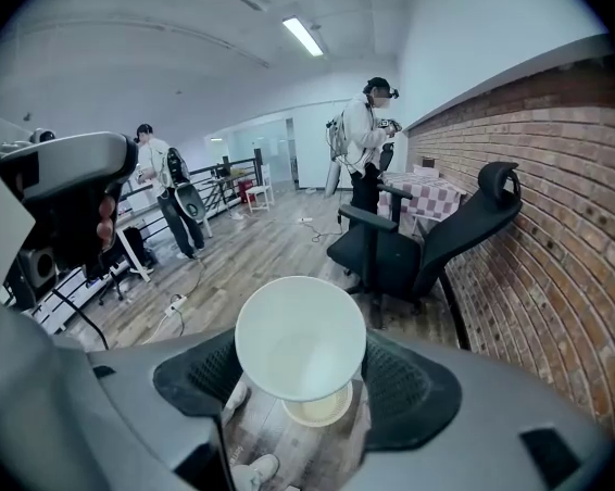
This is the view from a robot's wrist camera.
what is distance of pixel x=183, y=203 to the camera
It's 1556 mm away.
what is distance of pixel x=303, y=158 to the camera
It's 3856 mm away.
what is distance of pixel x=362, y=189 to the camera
It's 1368 mm away.
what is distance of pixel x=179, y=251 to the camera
It's 1907 mm away.
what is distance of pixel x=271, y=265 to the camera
It's 1598 mm away.
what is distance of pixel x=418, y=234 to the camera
It's 1933 mm away.
